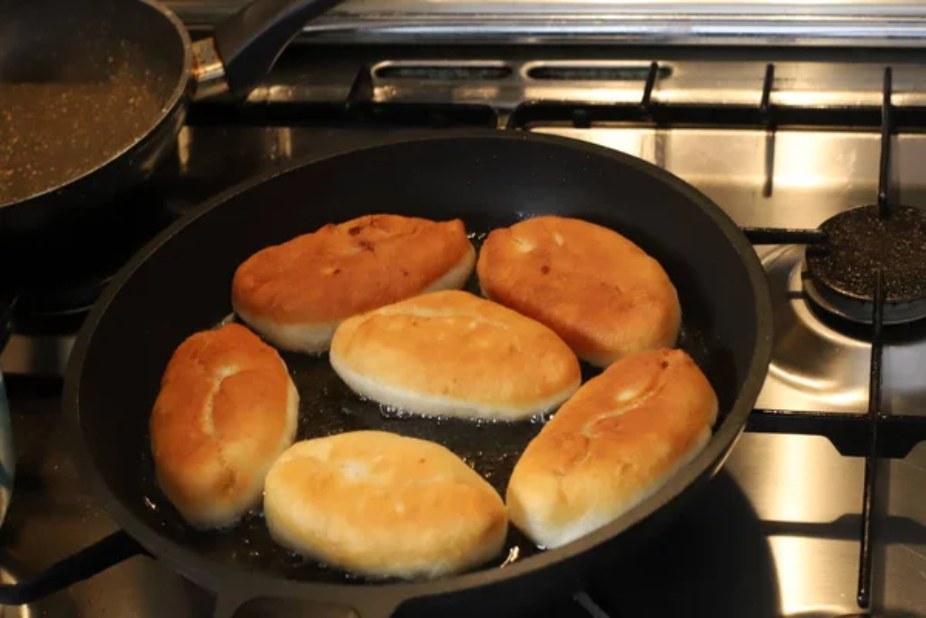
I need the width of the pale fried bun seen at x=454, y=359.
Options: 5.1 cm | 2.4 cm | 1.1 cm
5.1 cm
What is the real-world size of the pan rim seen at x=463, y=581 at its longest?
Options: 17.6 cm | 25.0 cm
25.0 cm
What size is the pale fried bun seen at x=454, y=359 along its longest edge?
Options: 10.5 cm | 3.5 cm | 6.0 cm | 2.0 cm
10.5 cm
